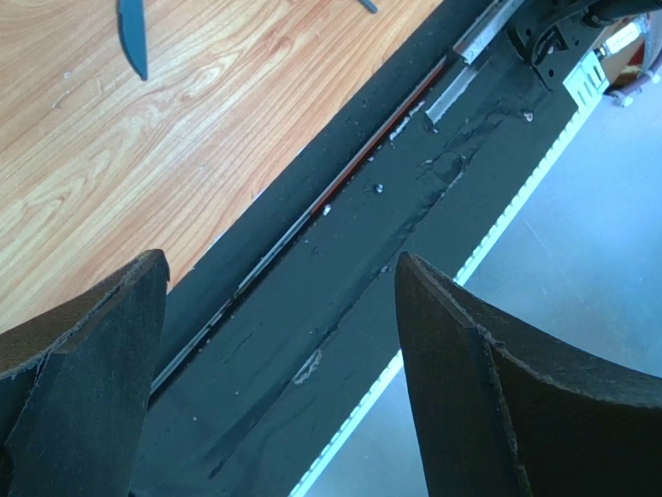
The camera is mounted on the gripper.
### depth from camera for the slim dark blue utensil at (x=132, y=14)
Measure in metres.
0.301 m

### Does the end effector need a leftward or rightward shift to align with the slim dark blue utensil at (x=132, y=14)?
left

